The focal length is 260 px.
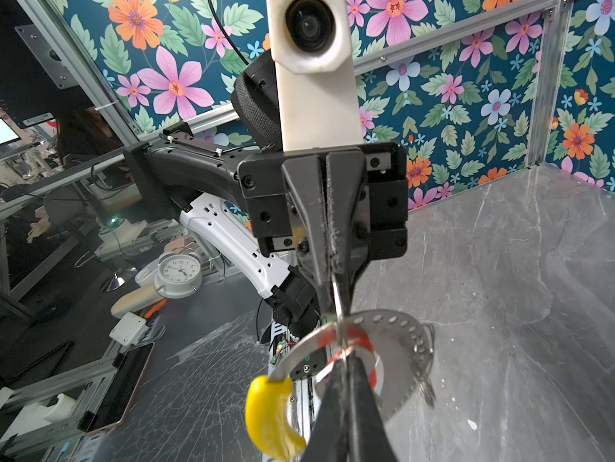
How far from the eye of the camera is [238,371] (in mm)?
557

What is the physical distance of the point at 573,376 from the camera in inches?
12.78

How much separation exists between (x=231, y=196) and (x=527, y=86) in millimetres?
821

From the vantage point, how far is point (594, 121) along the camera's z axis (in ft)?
1.690

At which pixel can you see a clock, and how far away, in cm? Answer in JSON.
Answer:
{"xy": [178, 272], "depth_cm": 78.8}

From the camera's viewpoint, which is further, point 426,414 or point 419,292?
point 419,292

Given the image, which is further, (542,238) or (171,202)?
(542,238)

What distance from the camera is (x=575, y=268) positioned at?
0.423 meters

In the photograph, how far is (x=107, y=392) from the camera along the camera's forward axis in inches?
25.40

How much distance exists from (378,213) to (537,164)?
34.44 inches

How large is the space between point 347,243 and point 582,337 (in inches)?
20.01

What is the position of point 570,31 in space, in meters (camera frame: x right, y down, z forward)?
(0.625, -0.448, 0.512)

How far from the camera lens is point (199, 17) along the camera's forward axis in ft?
1.793

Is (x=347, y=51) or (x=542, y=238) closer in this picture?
(x=347, y=51)

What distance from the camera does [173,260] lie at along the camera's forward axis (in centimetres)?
80.5

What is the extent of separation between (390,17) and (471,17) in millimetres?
196

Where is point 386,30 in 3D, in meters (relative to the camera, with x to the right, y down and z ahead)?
(0.180, -0.427, 0.556)

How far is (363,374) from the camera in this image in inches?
3.03

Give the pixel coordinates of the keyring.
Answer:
(396, 360)
